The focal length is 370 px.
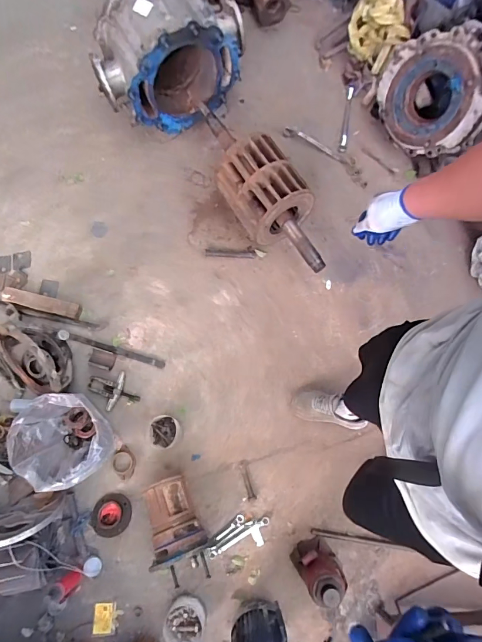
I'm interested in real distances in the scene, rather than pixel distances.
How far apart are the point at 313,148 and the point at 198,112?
1.976 feet

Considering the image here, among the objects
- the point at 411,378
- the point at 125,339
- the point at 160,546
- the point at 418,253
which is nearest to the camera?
the point at 411,378

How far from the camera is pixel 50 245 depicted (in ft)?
6.01

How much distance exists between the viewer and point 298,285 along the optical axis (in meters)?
1.71

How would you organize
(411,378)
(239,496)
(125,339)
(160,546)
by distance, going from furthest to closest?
(125,339)
(239,496)
(160,546)
(411,378)

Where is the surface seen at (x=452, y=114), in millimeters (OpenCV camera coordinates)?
(914, -880, 1724)

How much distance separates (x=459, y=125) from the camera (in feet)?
5.57

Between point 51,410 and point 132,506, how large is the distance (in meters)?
0.50

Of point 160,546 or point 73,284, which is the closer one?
point 160,546

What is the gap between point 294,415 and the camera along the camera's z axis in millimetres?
1467

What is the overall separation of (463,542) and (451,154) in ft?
5.73

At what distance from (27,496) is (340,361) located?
1354 millimetres

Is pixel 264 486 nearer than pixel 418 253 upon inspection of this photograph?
Yes

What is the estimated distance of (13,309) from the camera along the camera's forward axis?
5.425 ft

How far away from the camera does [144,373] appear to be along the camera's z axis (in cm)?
155.7

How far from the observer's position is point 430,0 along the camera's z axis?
1.97 m

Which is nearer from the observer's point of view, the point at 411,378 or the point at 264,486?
the point at 411,378

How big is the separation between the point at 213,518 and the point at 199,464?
21.2cm

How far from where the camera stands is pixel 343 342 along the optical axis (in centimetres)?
160.7

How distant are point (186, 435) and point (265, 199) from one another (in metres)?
1.02

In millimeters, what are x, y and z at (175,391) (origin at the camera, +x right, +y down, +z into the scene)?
(-277, 308, 1527)

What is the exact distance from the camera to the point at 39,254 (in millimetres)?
1816

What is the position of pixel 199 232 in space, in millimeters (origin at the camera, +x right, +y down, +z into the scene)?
(-205, -416, 1840)
